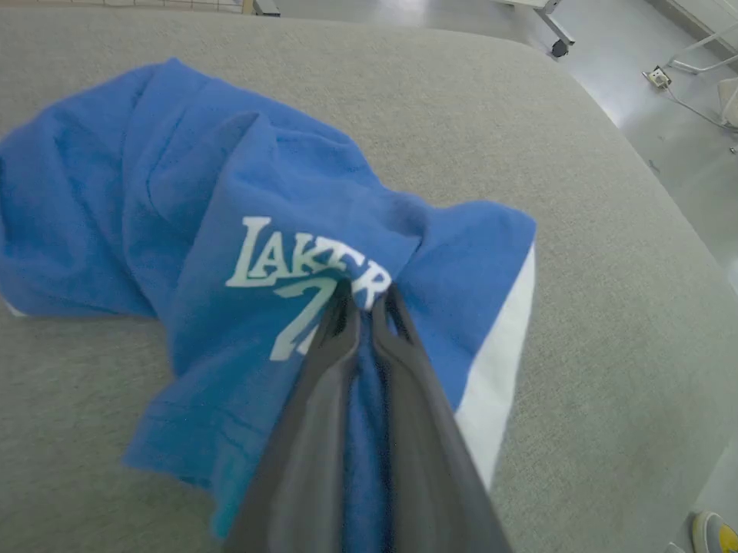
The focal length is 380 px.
Of the spot at pixel x=690, y=478 and the spot at pixel x=592, y=64, is the latter farther from the camera? Answer yes or no.
Yes.

Tell me the distance between the camera and the spot at pixel x=560, y=85. Tell me briefly.
Somewhere near 0.448 meters.

what is distance of the spot at pixel x=84, y=396 to the camera
Tell me briefly.
Roughly 0.132 meters.

